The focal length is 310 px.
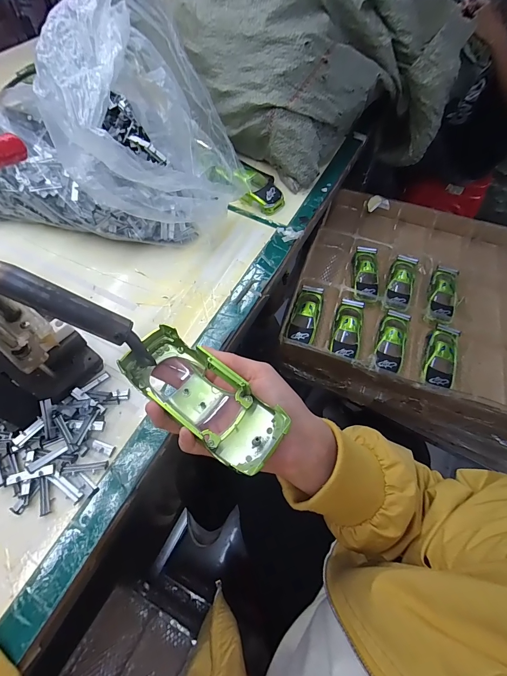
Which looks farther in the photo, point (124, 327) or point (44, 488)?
point (44, 488)

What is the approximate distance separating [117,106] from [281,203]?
302mm

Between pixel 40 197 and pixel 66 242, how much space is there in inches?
2.78

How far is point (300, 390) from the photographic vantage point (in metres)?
1.014

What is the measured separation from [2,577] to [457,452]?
30.35 inches

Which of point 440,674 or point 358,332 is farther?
point 358,332

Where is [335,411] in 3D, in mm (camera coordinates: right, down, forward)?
(264, 238, 1014)

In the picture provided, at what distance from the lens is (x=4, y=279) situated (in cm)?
18.5

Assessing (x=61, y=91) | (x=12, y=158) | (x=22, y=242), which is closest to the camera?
(x=12, y=158)

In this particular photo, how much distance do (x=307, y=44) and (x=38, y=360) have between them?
0.570 metres

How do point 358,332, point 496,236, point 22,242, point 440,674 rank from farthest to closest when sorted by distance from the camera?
point 496,236, point 358,332, point 22,242, point 440,674

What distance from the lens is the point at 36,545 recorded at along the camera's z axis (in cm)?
28.8

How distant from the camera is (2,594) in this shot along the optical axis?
268mm

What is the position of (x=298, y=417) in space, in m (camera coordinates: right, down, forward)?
(0.032, 0.058, 0.229)

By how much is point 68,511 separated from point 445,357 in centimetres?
58.7

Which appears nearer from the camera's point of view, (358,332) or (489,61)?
(358,332)

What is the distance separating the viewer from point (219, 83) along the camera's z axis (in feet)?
1.675

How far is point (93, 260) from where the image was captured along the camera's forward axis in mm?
458

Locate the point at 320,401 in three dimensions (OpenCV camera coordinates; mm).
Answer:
(217, 205, 1023)

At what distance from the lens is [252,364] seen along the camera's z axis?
0.245 meters

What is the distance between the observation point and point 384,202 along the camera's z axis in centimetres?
75.7

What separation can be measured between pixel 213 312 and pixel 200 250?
0.371ft

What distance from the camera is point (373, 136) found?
0.768m
